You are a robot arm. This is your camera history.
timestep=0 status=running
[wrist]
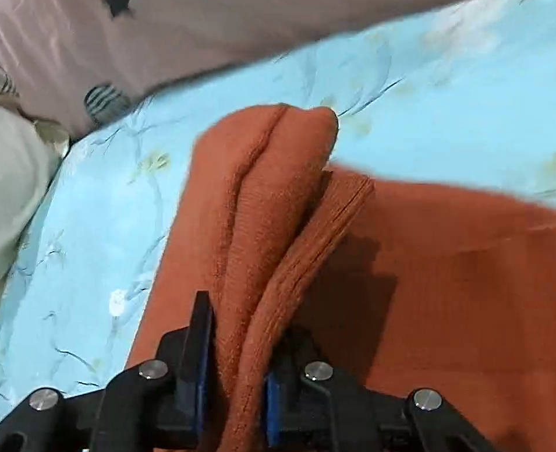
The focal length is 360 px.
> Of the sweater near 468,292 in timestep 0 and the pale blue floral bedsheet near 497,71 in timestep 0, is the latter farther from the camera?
yes
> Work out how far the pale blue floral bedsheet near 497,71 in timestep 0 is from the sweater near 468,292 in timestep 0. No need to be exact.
approx. 0.16 m
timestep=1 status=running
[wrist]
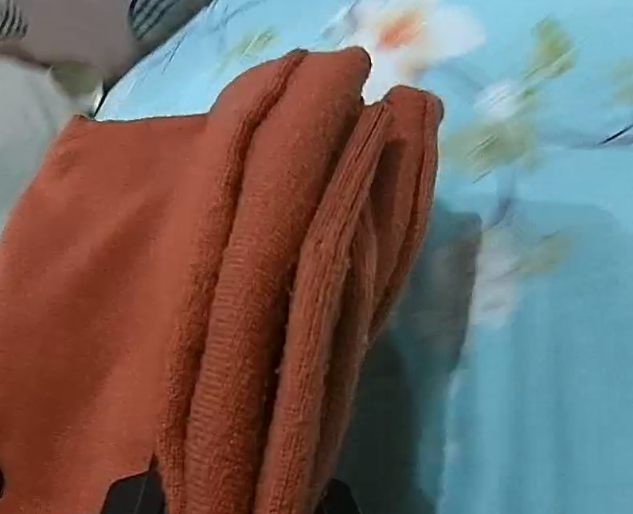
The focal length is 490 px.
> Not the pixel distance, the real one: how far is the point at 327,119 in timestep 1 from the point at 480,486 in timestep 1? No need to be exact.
approx. 0.12 m
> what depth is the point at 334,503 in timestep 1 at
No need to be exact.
approx. 0.09 m
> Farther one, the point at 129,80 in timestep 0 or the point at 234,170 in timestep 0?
the point at 129,80 in timestep 0
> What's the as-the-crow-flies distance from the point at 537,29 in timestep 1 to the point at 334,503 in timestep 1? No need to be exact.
approx. 0.22 m
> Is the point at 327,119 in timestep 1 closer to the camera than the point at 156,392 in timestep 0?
no
